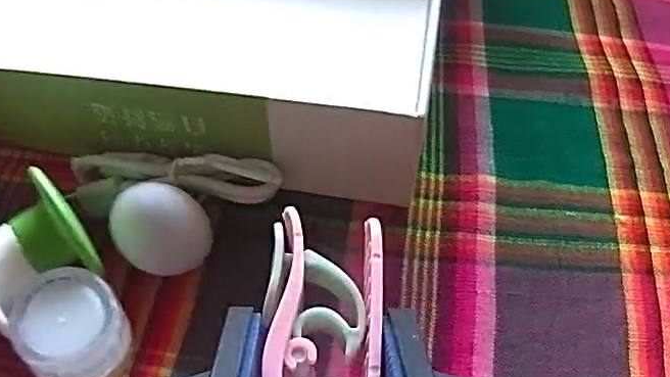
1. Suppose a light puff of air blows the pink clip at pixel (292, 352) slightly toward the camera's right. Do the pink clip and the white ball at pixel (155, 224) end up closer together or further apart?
further apart
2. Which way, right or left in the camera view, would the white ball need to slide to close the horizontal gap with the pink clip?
right
